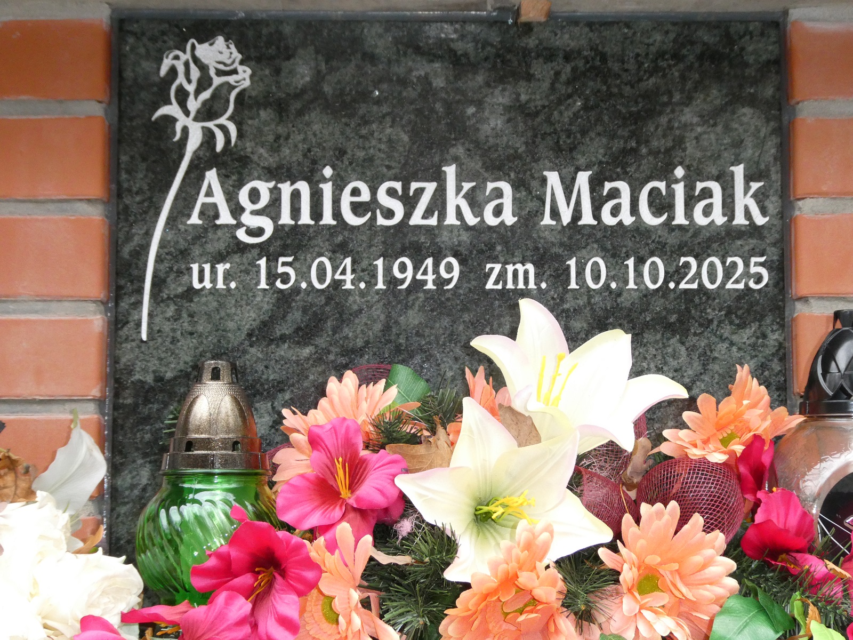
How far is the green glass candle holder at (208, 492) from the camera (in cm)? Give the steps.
Edges: (234, 363), (149, 588)
Real size ~ 17.4 cm
Size in pixels = sqrt((234 - 149)**2 + (588 - 363)**2) = 241 px
Focal length ~ 1600 px
Distance from the camera = focal length * real size / size in pixels = 1600 * 17.4 / 241 = 115.5 cm
